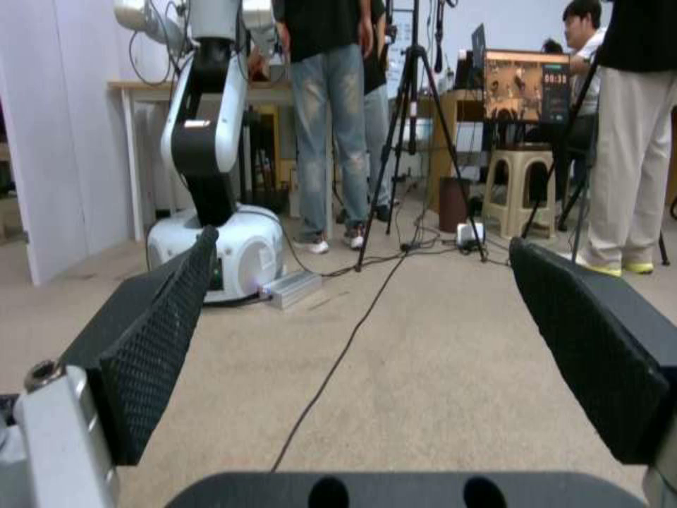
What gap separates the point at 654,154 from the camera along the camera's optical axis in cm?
140.0

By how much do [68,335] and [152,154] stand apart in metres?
1.360

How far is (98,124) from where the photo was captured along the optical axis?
180.2 cm

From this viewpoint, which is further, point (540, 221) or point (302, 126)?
point (540, 221)

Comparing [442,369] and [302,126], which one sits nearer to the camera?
[442,369]

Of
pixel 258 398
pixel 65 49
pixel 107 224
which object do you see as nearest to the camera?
pixel 258 398

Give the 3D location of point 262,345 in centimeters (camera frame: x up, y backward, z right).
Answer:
(-21.1, -107.0, -24.0)

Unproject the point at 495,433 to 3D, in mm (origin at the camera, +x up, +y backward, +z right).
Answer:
(-298, -761, 346)

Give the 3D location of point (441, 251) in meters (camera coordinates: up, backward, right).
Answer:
(0.012, -1.778, 0.524)

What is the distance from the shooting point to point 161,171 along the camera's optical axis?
7.533ft

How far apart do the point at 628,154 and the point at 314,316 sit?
51.13 inches

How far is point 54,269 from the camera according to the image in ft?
5.101

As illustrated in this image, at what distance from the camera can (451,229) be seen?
204.6cm

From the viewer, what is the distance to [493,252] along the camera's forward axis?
69.96 inches

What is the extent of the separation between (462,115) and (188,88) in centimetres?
179.2

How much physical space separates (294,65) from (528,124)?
4.217ft

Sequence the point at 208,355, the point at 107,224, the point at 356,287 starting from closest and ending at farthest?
1. the point at 208,355
2. the point at 356,287
3. the point at 107,224

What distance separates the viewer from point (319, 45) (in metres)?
1.542

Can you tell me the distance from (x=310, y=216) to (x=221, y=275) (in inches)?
23.80

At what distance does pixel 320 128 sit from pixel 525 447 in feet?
4.166

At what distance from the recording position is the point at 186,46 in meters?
1.332

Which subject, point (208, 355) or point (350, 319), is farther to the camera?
point (350, 319)

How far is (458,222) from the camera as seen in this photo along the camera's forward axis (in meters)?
2.031
